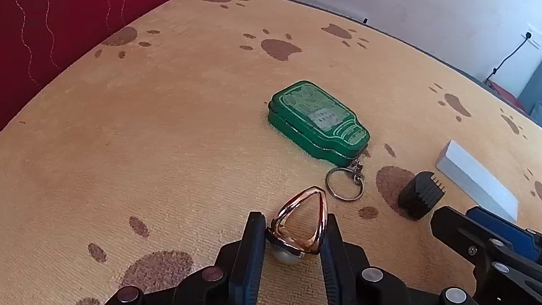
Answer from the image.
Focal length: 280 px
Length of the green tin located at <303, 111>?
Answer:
6.6 cm
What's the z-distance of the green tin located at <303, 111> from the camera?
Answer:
17.6 cm
